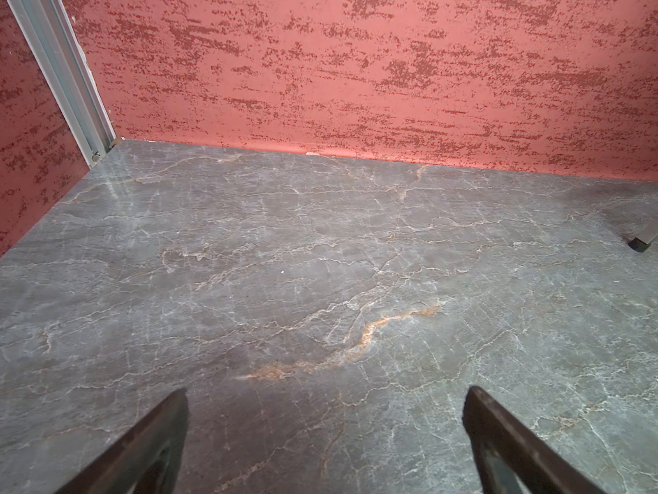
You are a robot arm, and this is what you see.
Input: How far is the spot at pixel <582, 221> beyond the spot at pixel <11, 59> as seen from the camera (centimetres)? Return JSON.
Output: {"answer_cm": 8.4}
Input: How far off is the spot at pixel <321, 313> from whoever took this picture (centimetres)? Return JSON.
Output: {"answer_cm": 22.8}
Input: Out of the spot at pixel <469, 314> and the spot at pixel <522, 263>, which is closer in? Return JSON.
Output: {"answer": "spot at pixel <469, 314>"}
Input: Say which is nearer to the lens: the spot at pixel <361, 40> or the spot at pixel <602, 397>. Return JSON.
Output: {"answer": "spot at pixel <602, 397>"}
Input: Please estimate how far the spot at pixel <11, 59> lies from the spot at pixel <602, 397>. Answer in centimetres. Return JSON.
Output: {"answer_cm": 60.8}
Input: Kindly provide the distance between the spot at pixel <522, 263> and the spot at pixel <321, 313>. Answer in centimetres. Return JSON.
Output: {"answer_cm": 22.6}
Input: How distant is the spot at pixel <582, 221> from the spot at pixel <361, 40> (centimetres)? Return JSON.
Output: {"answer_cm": 35.9}
